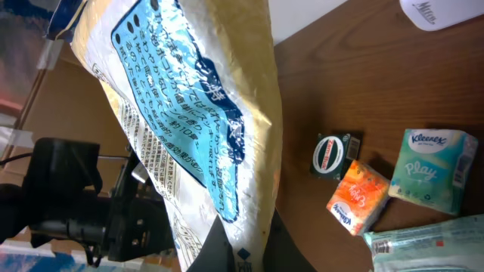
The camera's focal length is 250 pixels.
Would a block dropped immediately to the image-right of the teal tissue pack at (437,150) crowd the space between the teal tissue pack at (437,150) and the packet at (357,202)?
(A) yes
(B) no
B
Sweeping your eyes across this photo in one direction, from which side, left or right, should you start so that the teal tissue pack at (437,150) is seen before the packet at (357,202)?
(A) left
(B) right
B
